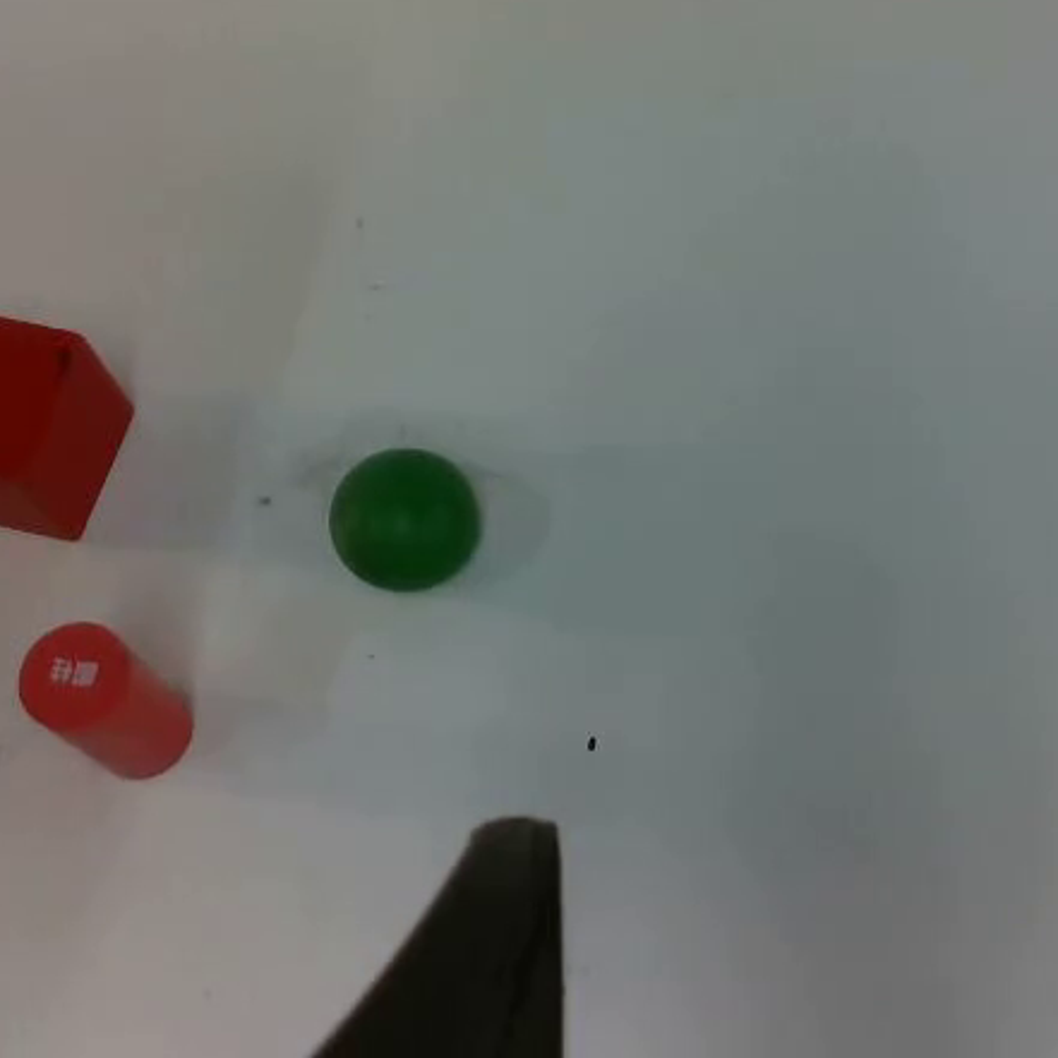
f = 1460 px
- 9.7 centimeters wide hole, the ball seen at (409, 519) pass or not
= yes
- Looking at this photo, what's the depth of the cylinder seen at (104, 699)? Use cm. Just the number.
= 37.7
- Judging from the image, how far is the ball seen at (409, 519) from the cube seen at (3, 418)? Use cm. Just the number.
= 11.9
